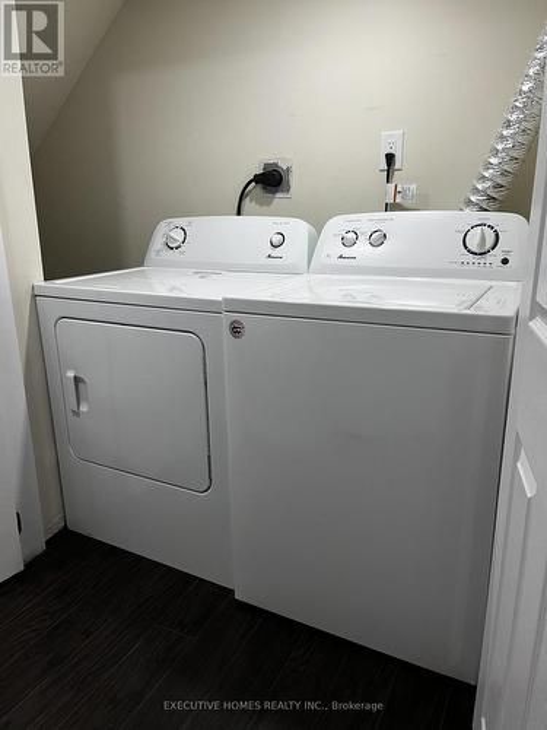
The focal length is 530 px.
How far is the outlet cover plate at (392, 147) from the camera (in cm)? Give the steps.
Edge pixels: (397, 129), (396, 170)
Actual span ≈ 14.3 cm
Span in pixels = √((397 - 396)² + (170 - 129)²) = 41 px
Distance from the camera = focal length × actual span / span in pixels = 530 × 14.3 / 41 = 184.9 cm
